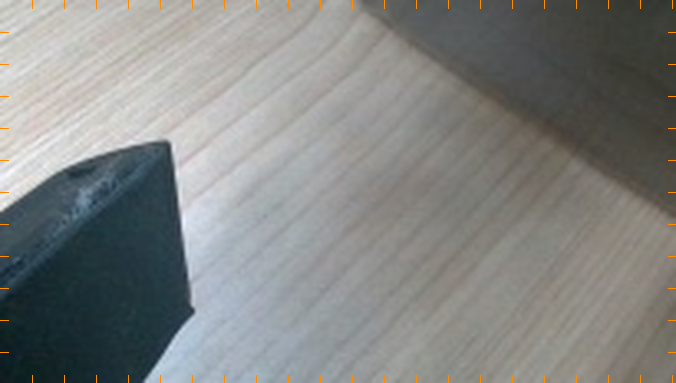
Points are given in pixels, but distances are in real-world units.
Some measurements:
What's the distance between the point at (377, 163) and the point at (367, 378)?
4.7 centimeters
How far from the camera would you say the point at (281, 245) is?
15.7 centimeters
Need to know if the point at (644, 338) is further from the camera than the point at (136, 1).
no
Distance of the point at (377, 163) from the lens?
16.2 centimeters
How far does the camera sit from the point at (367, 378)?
14.3 centimeters
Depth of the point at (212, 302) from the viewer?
15.5 centimeters
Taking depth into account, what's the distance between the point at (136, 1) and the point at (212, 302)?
8.5 centimeters
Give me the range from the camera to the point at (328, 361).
14.6 centimeters
